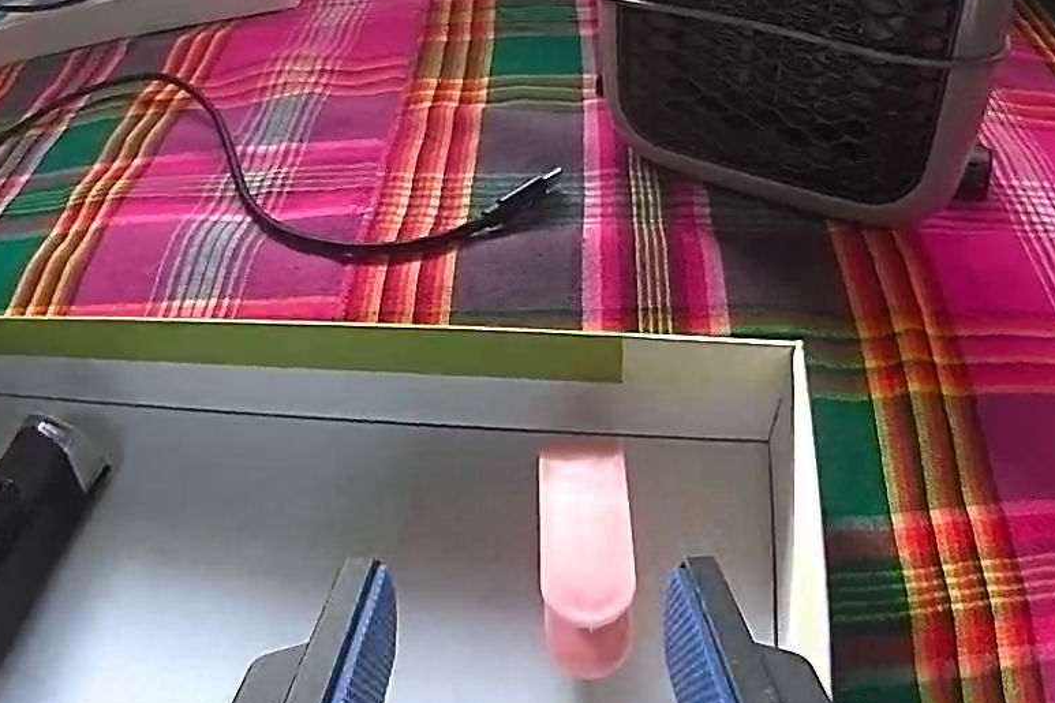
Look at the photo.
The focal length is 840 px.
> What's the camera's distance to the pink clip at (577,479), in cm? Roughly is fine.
The pink clip at (577,479) sits about 17 centimeters away.
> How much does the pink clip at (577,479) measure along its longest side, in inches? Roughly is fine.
Probably 2 inches.
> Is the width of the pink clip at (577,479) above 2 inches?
no
